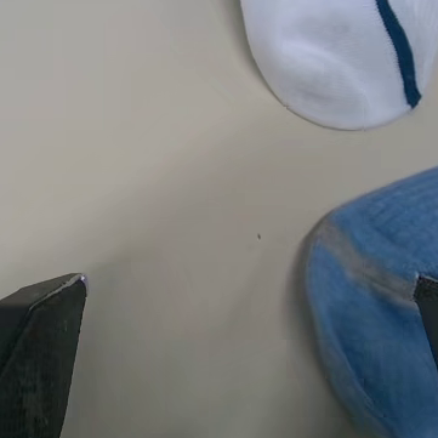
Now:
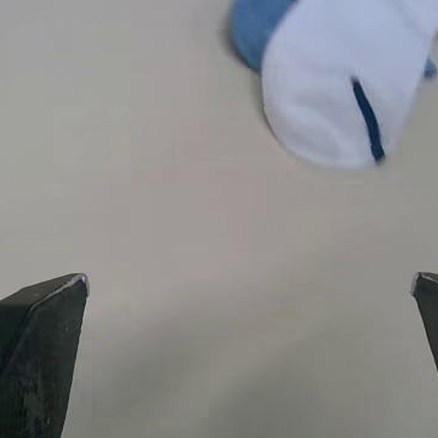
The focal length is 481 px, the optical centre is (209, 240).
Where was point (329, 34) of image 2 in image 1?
out of view
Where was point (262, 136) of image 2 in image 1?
[252, 93]
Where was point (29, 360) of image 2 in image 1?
on the gripper
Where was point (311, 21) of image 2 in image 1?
out of view
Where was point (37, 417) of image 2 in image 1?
on the gripper
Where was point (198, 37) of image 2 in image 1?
out of view
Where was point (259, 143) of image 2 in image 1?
[249, 106]
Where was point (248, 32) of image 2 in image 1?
out of view
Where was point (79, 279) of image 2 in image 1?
on the gripper
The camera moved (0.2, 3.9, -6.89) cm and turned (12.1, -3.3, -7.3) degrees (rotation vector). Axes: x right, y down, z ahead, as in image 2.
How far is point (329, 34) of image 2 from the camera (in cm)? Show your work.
Match in image 1: out of view, so can't triangulate
Depth by eye ≈ 26.1 cm
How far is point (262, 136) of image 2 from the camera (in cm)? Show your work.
Match in image 1: (252, 93)
Lens distortion: small
Without the rotation = (252, 93) rotated by (-12.1, 3.3, 7.3) degrees = (289, 206)
Parallax in y = 206 - 136 = 70 px
Pixels from centre = 206 - 240 = -34 px
Depth = (focal length × move down - pixels from centre × move ahead) / parallax = (481 × 3.9 - (-34) × (-6.89)) / 70 = (1875.9 - 234.26) / 70 = 1641.64 / 70 = 23.5 cm
